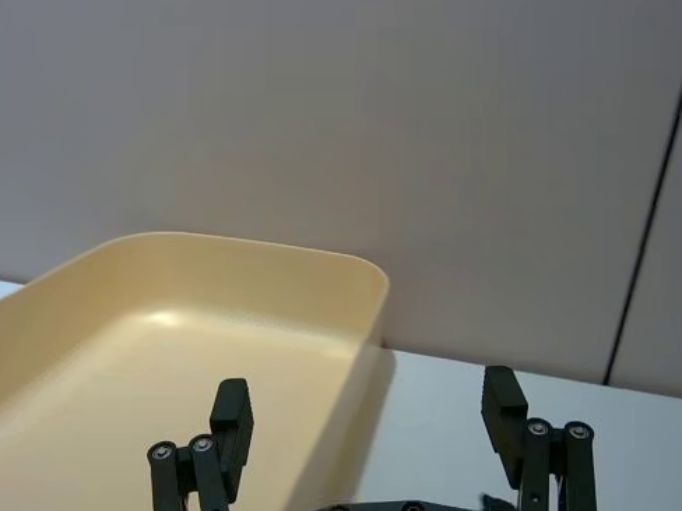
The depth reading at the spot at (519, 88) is 0.378 m.
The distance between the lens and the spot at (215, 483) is 0.139 m.
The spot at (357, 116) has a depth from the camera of 0.413 m.
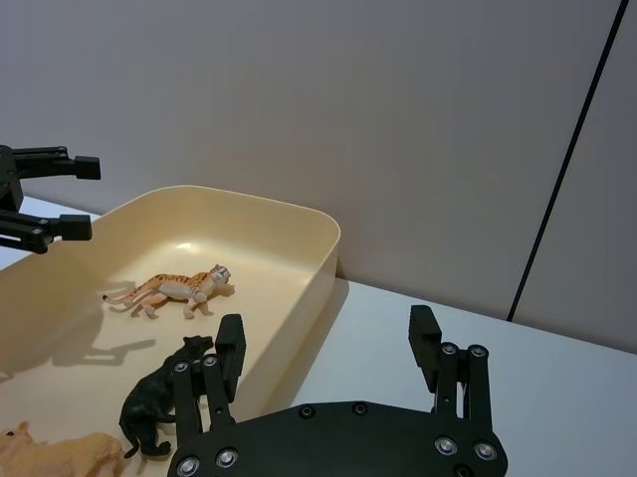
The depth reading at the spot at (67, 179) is 0.562 m.
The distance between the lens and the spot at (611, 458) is 0.294 m.
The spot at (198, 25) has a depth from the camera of 0.378 m.
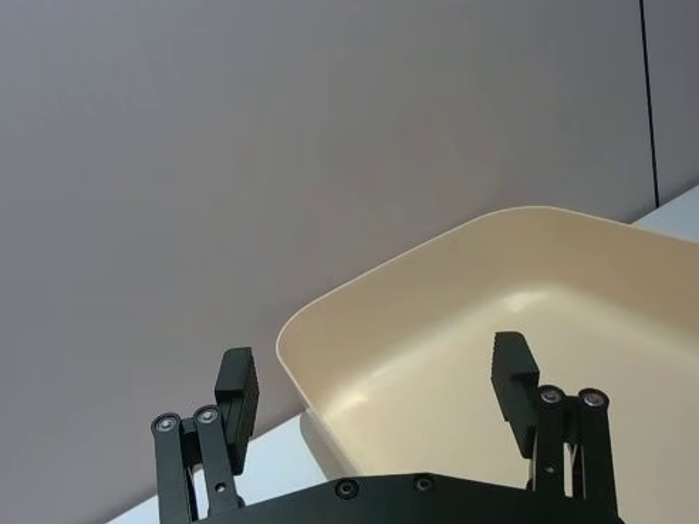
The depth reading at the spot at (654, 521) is 0.273 m.
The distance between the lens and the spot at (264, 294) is 0.385 m.
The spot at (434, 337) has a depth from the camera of 0.431 m.
